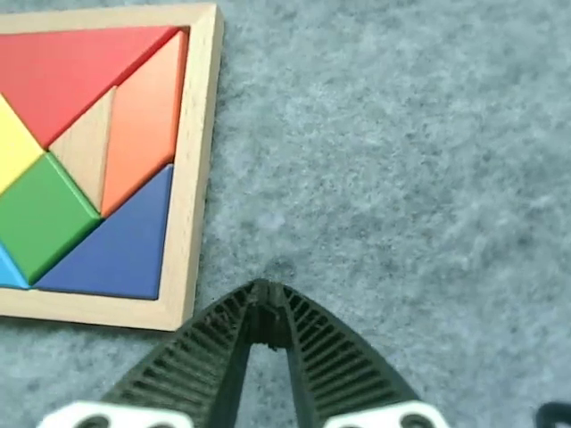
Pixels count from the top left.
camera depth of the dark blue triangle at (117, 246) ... 13.9 cm
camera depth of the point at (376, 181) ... 13.5 cm
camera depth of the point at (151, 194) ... 14.1 cm
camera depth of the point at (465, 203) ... 13.0 cm
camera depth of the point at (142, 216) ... 14.0 cm
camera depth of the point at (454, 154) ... 13.2 cm
